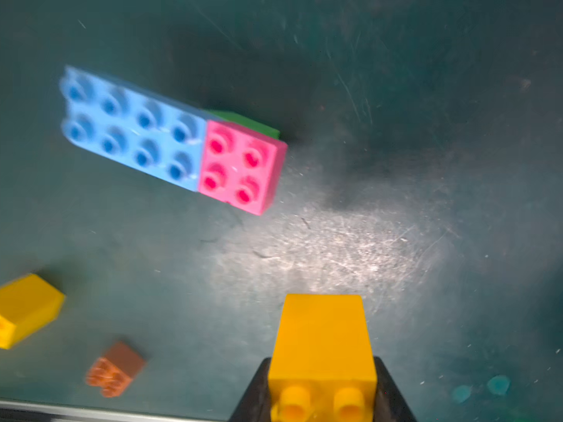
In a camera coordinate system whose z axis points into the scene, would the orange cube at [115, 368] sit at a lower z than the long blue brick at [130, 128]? No
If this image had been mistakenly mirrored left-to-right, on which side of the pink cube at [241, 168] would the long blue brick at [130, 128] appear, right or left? Right
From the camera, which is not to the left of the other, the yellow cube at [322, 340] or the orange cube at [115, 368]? The yellow cube
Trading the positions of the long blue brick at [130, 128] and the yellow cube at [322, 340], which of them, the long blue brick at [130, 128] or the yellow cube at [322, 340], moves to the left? The yellow cube
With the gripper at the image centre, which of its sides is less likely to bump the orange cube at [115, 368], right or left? Right
